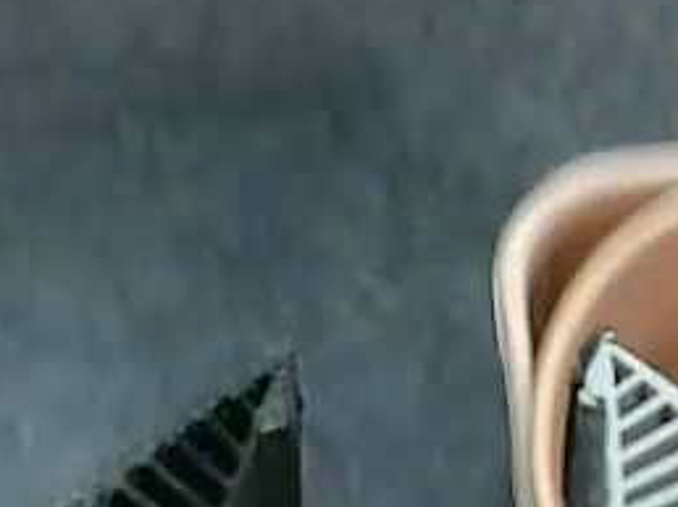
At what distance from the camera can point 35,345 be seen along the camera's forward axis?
329mm

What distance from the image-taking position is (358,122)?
0.335m

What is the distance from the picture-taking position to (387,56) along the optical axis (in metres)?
0.341

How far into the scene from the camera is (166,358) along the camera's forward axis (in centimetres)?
32.1

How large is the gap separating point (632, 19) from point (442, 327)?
10.4 centimetres

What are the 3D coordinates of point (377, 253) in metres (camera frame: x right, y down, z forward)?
(0.010, 0.000, 0.321)

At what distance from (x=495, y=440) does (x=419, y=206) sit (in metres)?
0.067

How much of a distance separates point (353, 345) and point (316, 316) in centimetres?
1.3

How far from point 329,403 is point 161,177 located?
8.3 cm

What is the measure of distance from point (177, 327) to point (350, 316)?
0.048 metres

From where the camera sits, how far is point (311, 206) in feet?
1.080

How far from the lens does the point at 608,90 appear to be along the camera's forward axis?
0.327m

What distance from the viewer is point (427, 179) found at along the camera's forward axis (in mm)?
326

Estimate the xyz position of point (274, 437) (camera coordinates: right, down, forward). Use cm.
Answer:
(-0.7, 1.9, 12.4)

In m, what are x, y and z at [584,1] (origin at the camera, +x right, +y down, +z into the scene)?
(0.071, -0.072, 0.337)

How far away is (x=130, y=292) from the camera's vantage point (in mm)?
329

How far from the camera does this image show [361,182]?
329mm
